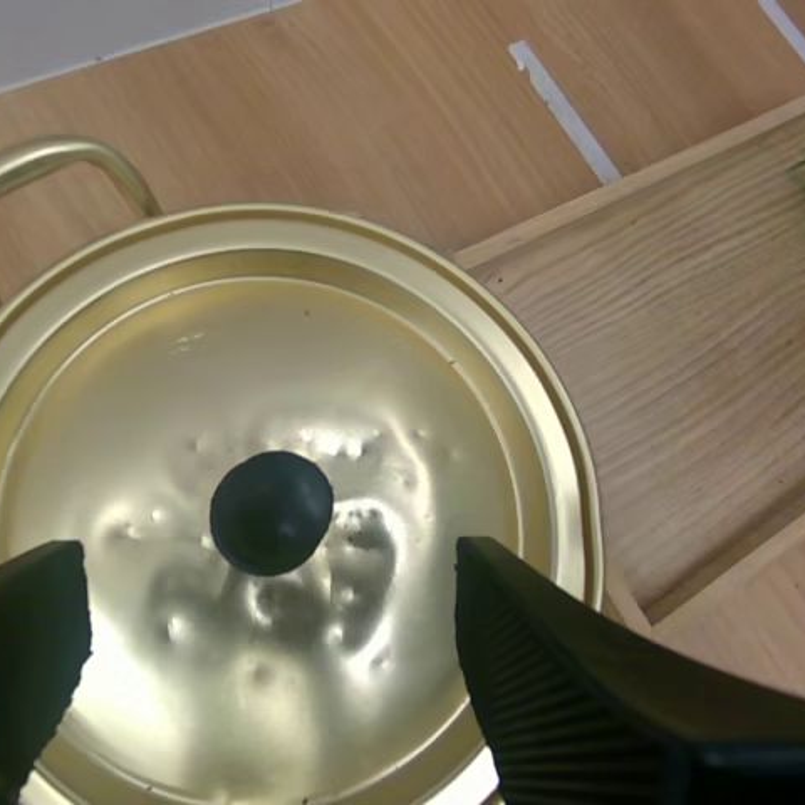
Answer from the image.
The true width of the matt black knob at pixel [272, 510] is 27 mm.
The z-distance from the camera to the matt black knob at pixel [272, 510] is 135 mm.
